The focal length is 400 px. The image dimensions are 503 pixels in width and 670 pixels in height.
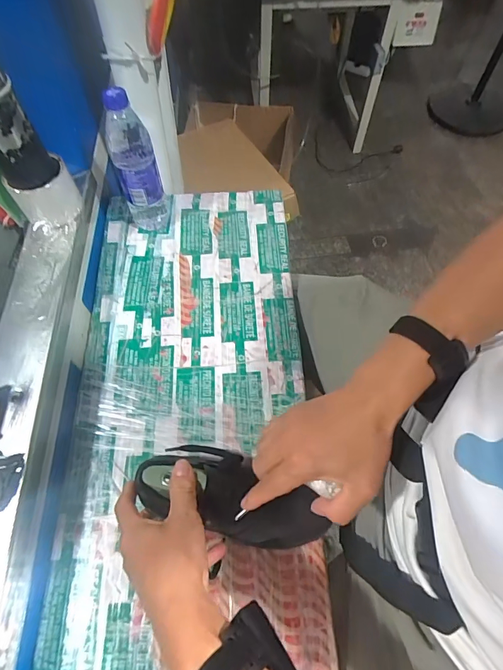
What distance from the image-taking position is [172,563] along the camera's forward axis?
0.317 metres

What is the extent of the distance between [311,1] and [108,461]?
5.276ft

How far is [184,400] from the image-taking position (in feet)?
1.796

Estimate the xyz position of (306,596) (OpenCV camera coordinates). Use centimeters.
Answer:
(6.0, 28.9, 43.7)

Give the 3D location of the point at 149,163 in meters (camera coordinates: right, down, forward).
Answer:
(-0.159, -0.268, 0.618)

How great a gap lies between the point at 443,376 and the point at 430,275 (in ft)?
4.299

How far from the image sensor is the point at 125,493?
421 millimetres

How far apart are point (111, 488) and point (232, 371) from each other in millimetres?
216

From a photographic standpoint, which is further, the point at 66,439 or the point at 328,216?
the point at 328,216

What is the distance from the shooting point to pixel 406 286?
1519 mm

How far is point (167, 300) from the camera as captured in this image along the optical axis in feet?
2.058

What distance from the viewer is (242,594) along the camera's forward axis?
1.442 feet

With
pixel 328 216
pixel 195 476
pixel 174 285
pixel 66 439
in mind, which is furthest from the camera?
pixel 328 216

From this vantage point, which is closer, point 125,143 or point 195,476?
point 195,476

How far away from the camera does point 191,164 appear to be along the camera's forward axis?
1058 mm

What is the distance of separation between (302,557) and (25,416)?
0.360 m

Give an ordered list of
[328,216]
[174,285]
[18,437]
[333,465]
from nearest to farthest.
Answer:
1. [333,465]
2. [18,437]
3. [174,285]
4. [328,216]

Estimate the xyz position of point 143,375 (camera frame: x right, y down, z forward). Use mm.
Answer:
(-154, 58, 565)

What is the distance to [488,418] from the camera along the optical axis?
31.3 cm

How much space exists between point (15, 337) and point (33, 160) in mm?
235

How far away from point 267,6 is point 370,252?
3.106 feet

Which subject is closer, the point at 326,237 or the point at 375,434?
the point at 375,434

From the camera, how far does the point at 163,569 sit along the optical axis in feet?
1.021
